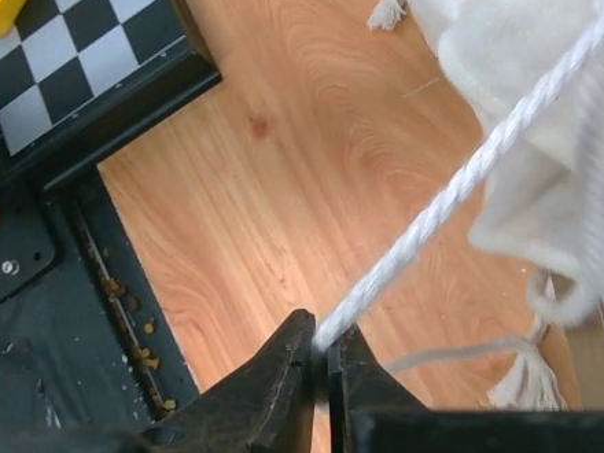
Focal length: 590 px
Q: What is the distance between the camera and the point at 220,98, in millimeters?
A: Maybe 399 mm.
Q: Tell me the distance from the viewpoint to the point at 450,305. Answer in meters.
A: 0.319 m or so.
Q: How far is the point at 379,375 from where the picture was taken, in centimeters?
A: That's 10.0 cm.
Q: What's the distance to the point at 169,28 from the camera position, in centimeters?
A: I'd estimate 37.7 cm.
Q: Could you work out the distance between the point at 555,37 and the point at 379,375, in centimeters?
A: Close to 9.6 cm.
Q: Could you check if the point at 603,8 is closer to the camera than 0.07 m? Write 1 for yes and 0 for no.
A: 0
